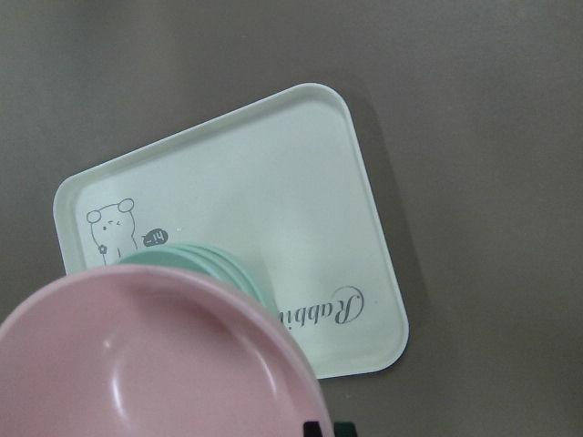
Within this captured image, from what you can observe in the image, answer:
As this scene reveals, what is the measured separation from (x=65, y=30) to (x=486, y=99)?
15.56 inches

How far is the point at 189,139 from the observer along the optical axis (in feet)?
1.198

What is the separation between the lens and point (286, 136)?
0.335 metres

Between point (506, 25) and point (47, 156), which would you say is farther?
point (47, 156)

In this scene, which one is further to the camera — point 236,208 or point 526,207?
point 236,208

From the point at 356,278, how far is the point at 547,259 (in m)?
0.127

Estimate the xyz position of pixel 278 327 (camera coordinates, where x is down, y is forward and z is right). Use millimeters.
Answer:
(56, 214, -7)

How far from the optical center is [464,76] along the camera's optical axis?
0.951 ft

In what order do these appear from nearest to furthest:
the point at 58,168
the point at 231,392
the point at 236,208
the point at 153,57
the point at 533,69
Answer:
the point at 231,392, the point at 533,69, the point at 236,208, the point at 153,57, the point at 58,168

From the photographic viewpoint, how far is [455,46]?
0.955 feet

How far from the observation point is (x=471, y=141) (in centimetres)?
28.9

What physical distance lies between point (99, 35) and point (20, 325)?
0.308m

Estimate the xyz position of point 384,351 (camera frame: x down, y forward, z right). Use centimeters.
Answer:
(9.9, 30.8, 6.7)

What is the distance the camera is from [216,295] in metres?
0.212

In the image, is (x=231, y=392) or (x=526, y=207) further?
(x=526, y=207)

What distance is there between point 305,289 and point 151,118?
0.208m

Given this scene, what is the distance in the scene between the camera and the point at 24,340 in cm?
20.1

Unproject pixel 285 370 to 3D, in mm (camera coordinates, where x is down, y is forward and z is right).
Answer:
(75, 207, -3)

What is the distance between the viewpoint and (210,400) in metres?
0.211

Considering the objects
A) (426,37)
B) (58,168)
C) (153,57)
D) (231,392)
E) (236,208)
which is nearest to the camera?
(231,392)

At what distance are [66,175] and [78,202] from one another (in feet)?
0.106

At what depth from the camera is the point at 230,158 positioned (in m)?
0.353

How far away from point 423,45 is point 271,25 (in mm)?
121
